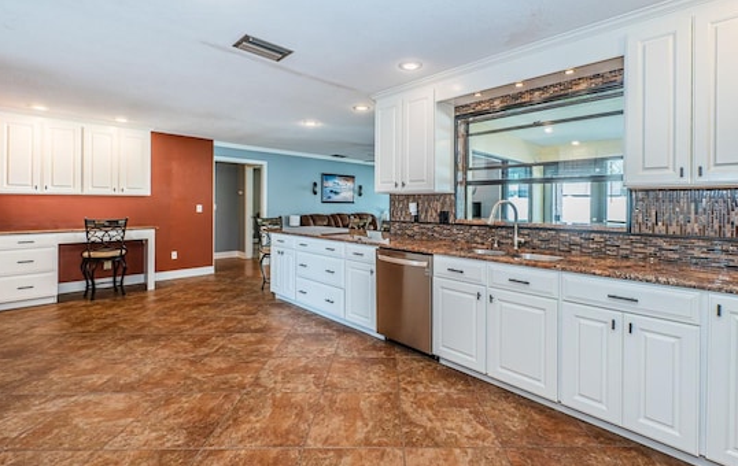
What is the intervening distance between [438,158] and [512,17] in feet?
4.39

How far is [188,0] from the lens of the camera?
2.23 meters

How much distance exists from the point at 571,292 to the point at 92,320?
4.51 m

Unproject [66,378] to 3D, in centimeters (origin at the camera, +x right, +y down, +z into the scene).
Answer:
(-205, 99, 275)

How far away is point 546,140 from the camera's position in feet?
9.57

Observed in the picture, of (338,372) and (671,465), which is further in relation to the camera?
(338,372)

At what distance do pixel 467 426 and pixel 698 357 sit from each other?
1.13 meters

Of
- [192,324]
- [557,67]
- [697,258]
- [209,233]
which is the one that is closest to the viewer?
[697,258]

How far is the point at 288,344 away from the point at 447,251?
1599 mm

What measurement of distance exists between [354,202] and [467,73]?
6516 mm

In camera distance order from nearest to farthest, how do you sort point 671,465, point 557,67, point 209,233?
point 671,465 → point 557,67 → point 209,233

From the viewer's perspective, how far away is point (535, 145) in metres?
3.00

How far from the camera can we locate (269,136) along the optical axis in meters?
6.40

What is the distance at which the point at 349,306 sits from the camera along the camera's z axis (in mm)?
3693

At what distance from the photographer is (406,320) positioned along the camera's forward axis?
3062 millimetres

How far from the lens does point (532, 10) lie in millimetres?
2199

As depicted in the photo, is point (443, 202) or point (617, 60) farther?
point (443, 202)

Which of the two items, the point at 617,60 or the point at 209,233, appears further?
the point at 209,233

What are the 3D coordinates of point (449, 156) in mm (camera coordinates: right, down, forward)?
(745, -700, 3507)

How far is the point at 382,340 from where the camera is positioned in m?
3.40

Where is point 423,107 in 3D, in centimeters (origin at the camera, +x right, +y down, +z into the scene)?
(50, -115, 350)

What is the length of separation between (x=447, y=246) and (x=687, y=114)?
1.75 m

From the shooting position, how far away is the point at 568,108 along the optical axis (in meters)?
2.76
